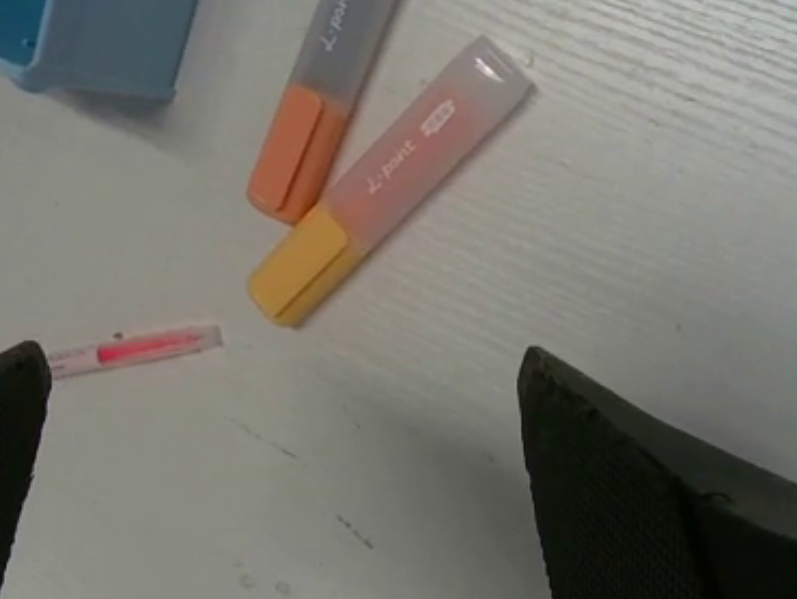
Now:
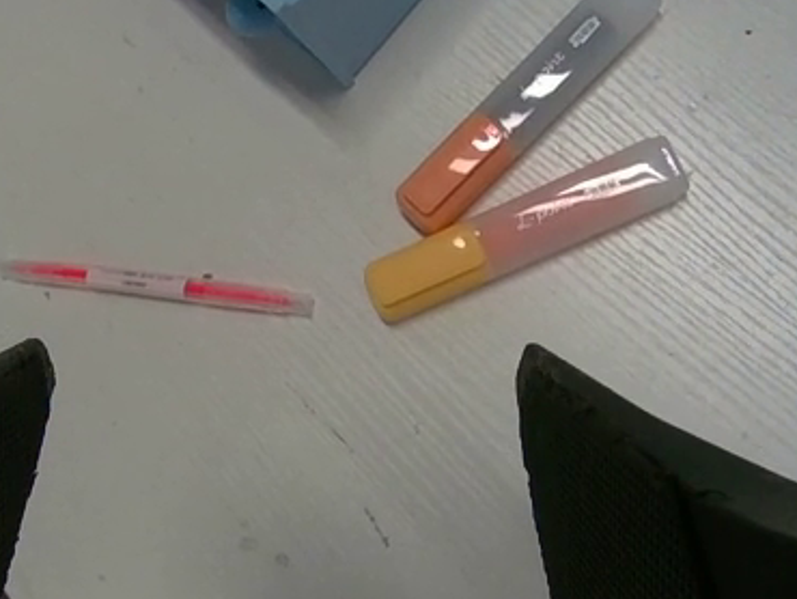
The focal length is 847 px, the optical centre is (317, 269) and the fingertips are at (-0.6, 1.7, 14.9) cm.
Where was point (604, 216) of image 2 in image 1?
[456, 145]
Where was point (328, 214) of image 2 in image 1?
[200, 234]
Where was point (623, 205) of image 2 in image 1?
[469, 126]
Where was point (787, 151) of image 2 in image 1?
out of view
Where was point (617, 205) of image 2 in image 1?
[462, 129]
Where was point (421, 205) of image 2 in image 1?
[270, 201]
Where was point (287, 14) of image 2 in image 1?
[34, 78]
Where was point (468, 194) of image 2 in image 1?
[316, 168]
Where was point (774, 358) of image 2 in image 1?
[683, 233]
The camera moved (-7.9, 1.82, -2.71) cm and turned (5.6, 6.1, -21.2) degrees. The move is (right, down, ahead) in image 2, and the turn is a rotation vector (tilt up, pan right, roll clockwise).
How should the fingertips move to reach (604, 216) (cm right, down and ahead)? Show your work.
Match in image 1: (456, 145)
Lens distortion: small
With the camera's turn undone = (456, 145) rotated by (-5.6, -6.1, 21.2) degrees = (386, 269)
Parallax in x = 386 - 604 = -218 px
Pixels from centre = 386 - 317 = 69 px
Depth = (focal length * move right - pixels from centre * move ahead) / parallax = (847 * (-7.9) - 69 * (-2.71)) / (-218) = (-6691.3 - (-186.99)) / (-218) = -6504.31 / (-218) = 29.8 cm
Right of the camera = (x - centre x) * depth / focal length = (604 - 317) * 29.8 / 847 = 10.1 cm
Down from the camera = (y - centre y) * depth / focal length = (216 - 269) * 29.8 / 847 = -1.9 cm
From the fingertips = (right, down, depth) - fingertips = (10.1, -1.9, 29.8) - (-0.6, 1.7, 14.9) = (10.7, -3.6, 14.9) cm
Between the fingers? no
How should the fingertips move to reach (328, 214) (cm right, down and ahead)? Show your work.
Match in image 1: (200, 234)
Lens distortion: small
With the camera's turn undone = (200, 234) rotated by (-5.6, -6.1, 21.2) degrees = (115, 258)
Parallax in x = 115 - 328 = -213 px
Pixels from centre = 115 - 317 = -202 px
Depth = (focal length * move right - pixels from centre * move ahead) / parallax = (847 * (-7.9) - (-202) * (-2.71)) / (-213) = (-6691.3 - 547.42) / (-213) = -7238.72 / (-213) = 34.0 cm
Right of the camera = (x - centre x) * depth / focal length = (328 - 317) * 34.0 / 847 = 0.4 cm
Down from the camera = (y - centre y) * depth / focal length = (214 - 269) * 34.0 / 847 = -2.2 cm
From the fingertips = (right, down, depth) - fingertips = (0.4, -2.2, 34.0) - (-0.6, 1.7, 14.9) = (1.0, -3.9, 19.1) cm
Between the fingers? no
